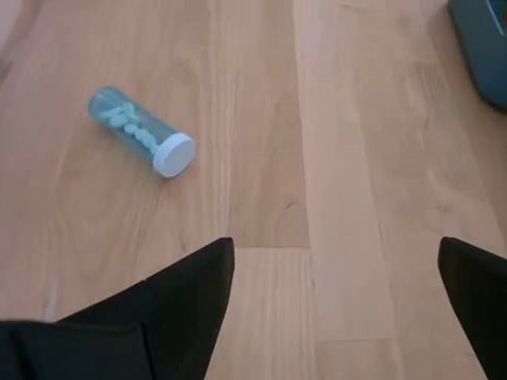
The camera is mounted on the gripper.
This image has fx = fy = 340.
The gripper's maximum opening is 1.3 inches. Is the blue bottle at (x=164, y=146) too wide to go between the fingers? no
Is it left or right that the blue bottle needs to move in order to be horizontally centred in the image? right
